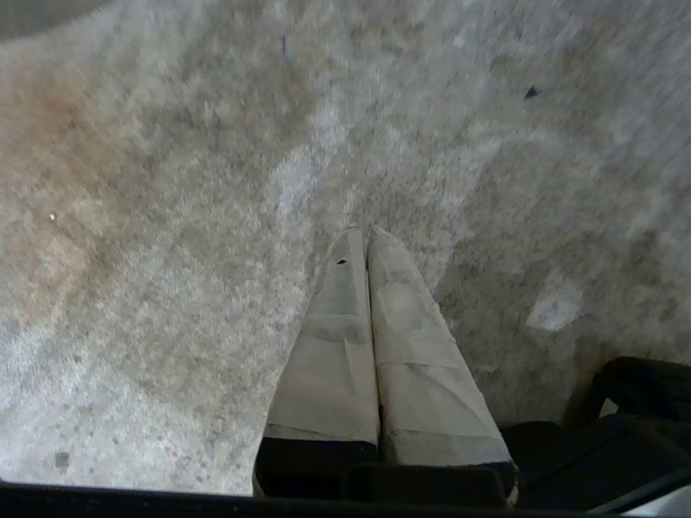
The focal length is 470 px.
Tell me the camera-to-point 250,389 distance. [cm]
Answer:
53 cm
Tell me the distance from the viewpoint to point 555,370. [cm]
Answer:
53 cm
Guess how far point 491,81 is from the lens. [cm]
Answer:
47 cm
